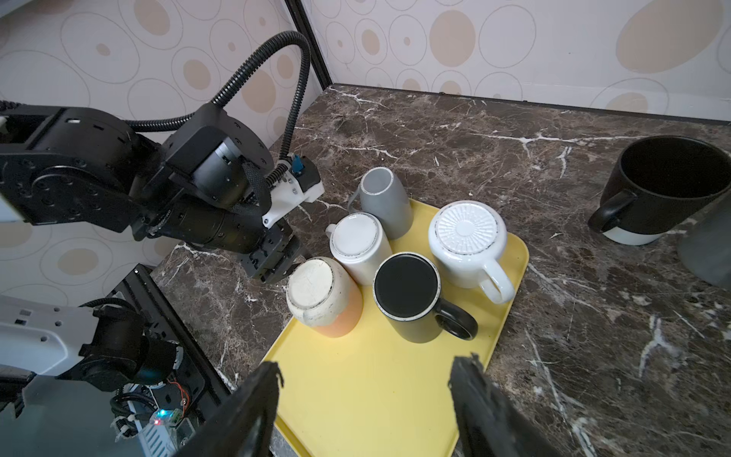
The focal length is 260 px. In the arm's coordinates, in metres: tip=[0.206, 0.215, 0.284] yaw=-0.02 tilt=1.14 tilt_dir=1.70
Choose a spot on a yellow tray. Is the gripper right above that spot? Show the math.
Yellow tray: pixel (364, 395)
Where the gripper would land: (433, 412)
Error right in the picture ≈ -0.085 m
Error up in the picture ≈ 0.018 m
Picture right, in the arm's axes = (cos(yaw), sin(yaw)) = (cos(-0.02), sin(-0.02)) = (1.000, -0.020)
Picture up, in the arm's axes = (-sin(yaw), cos(yaw)) = (0.020, 1.000)
Move = error right * picture right + error up * picture up = -0.085 * (1.000, -0.020) + 0.018 * (0.020, 1.000) = (-0.085, 0.020) m
New position = tip + move = (0.206, 0.215) + (-0.085, 0.020) = (0.121, 0.235) m
Length of the move = sqrt((-0.085)^2 + 0.020^2) = 0.087 m
Lined up (within 0.02 m)? 0.087 >= 0.02, so no
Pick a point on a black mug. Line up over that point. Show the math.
Black mug: pixel (407, 283)
Where the gripper would land: (433, 412)
Error right in the picture ≈ -0.001 m
Error up in the picture ≈ 0.112 m
Picture right, in the arm's axes = (cos(yaw), sin(yaw)) = (cos(-0.02), sin(-0.02)) = (1.000, -0.020)
Picture up, in the arm's axes = (-sin(yaw), cos(yaw)) = (0.020, 1.000)
Move = error right * picture right + error up * picture up = -0.001 * (1.000, -0.020) + 0.112 * (0.020, 1.000) = (0.001, 0.112) m
New position = tip + move = (0.206, 0.215) + (0.001, 0.112) = (0.207, 0.327) m
Length of the move = sqrt(0.001^2 + 0.112^2) = 0.112 m
Lined up before moving (within 0.02 m)? 0.112 >= 0.02, so no
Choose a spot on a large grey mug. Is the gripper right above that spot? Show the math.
Large grey mug: pixel (384, 198)
Where the gripper would land: (433, 412)
Error right in the picture ≈ -0.021 m
Error up in the picture ≈ 0.239 m
Picture right, in the arm's axes = (cos(yaw), sin(yaw)) = (cos(-0.02), sin(-0.02)) = (1.000, -0.020)
Picture up, in the arm's axes = (-sin(yaw), cos(yaw)) = (0.020, 1.000)
Move = error right * picture right + error up * picture up = -0.021 * (1.000, -0.020) + 0.239 * (0.020, 1.000) = (-0.016, 0.239) m
New position = tip + move = (0.206, 0.215) + (-0.016, 0.239) = (0.190, 0.454) m
Length of the move = sqrt((-0.016)^2 + 0.239^2) = 0.240 m
Lined up (within 0.02 m)? 0.240 >= 0.02, so no
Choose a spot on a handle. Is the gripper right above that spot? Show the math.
Handle: pixel (602, 221)
Where the gripper would land: (433, 412)
Error right in the picture ≈ 0.226 m
Error up in the picture ≈ 0.161 m
Picture right, in the arm's axes = (cos(yaw), sin(yaw)) = (cos(-0.02), sin(-0.02)) = (1.000, -0.020)
Picture up, in the arm's axes = (-sin(yaw), cos(yaw)) = (0.020, 1.000)
Move = error right * picture right + error up * picture up = 0.226 * (1.000, -0.020) + 0.161 * (0.020, 1.000) = (0.229, 0.156) m
New position = tip + move = (0.206, 0.215) + (0.229, 0.156) = (0.435, 0.371) m
Length of the move = sqrt(0.229^2 + 0.156^2) = 0.277 m
Lined up (within 0.02 m)? 0.277 >= 0.02, so no
